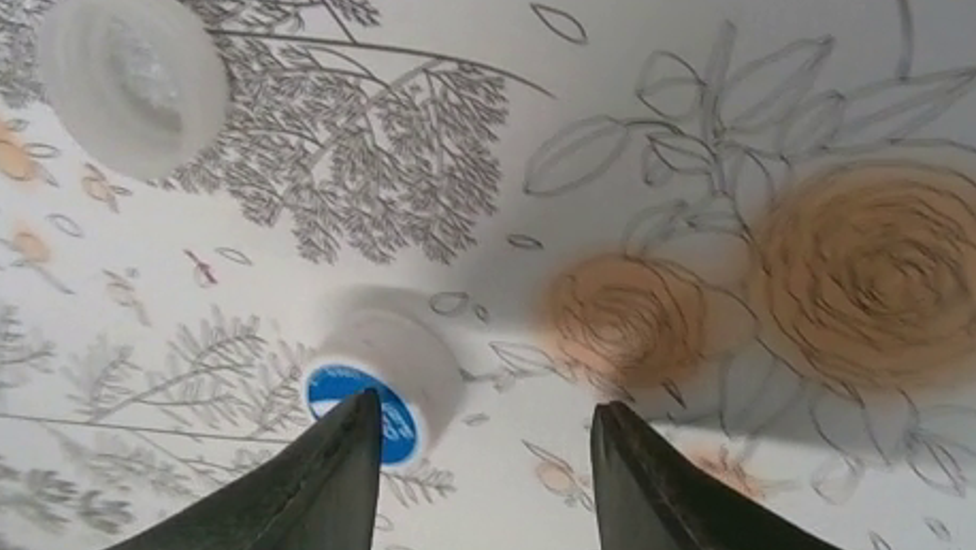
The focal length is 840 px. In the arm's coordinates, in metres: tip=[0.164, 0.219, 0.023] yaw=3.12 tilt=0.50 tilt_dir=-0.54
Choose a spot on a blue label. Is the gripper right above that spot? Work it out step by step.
Blue label: pixel (373, 378)
Going straight down, the gripper lands at: (513, 371)
Offset right in the picture ≈ -0.023 m
Offset up in the picture ≈ 0.001 m
Picture right, in the arm's axes = (cos(yaw), sin(yaw)) = (cos(3.12), sin(3.12)) = (-1.000, 0.022)
Picture up, in the arm's axes = (-sin(yaw), cos(yaw)) = (-0.022, -1.000)
Move = offset right × picture right + offset up × picture up = -0.023 × (-1.000, 0.022) + 0.001 × (-0.022, -1.000) = (0.023, -0.002) m
Goal = tip + move = (0.164, 0.219) + (0.023, -0.002) = (0.187, 0.217) m
Distance to move = √(0.023² + (-0.002)²) = 0.023 m
Lined up (within 0.02 m)? 0.023 ≥ 0.02, so no
